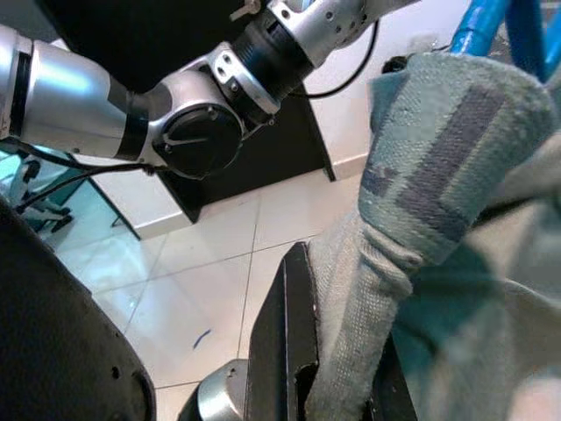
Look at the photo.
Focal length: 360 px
- Is the point at [256, 103] nearer to the camera than the point at [316, 344], or the other way round?
a. the point at [316, 344] b. the point at [256, 103]
- a. the point at [316, 344]
- Is the point at [166, 160] nearer to the camera than the point at [364, 407], or the other way round?
a. the point at [166, 160] b. the point at [364, 407]
- b. the point at [364, 407]
- Is the point at [398, 252] nearer to the camera than the point at [331, 36], or the other way round?
a. the point at [331, 36] b. the point at [398, 252]
- b. the point at [398, 252]
- What is the depth value of the point at [349, 307]?
a. 123 millimeters b. 66 millimeters
- b. 66 millimeters
- how far is it the point at [364, 407] to the point at [316, 344]
a. 78 millimeters b. 43 millimeters c. 24 millimeters d. 13 millimeters
- d. 13 millimeters
- How far are the point at [256, 103] and the point at [166, 160] from each other?
a. 174 millimeters b. 86 millimeters
- b. 86 millimeters
- How far apart, point to point, are the point at [398, 252] and the point at [331, 36]?
a. 249 millimeters b. 166 millimeters
- a. 249 millimeters
